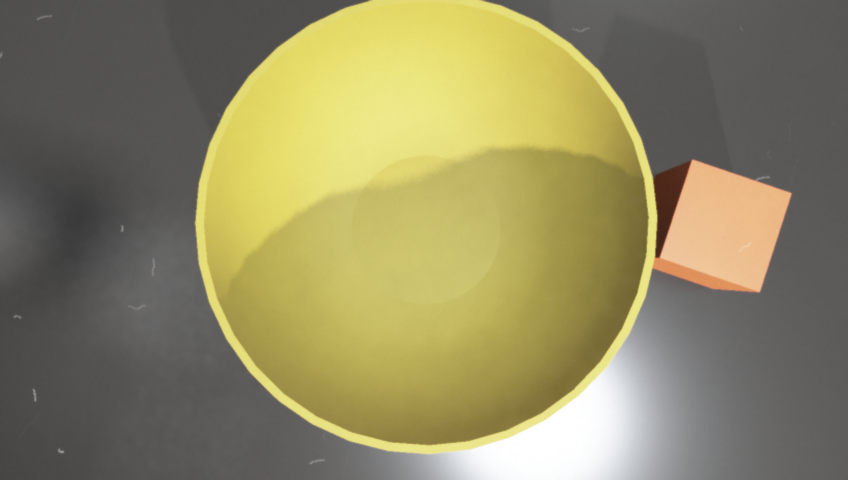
Along the camera's viewing axis, the bowl at pixel <426, 224> is 29.3 centimetres out.
In this image, the point at <846, 272> is behind the cube at pixel <716, 226> by roughly 4.0 centimetres.
The range from the camera to the point at <348, 291> is 28.9 centimetres.
The depth of the point at <570, 123> is 26.4 centimetres.
The camera is separated from the point at <555, 277> by 27.7 centimetres.
The distance from the camera to the point at <289, 198> is 27.8 centimetres.
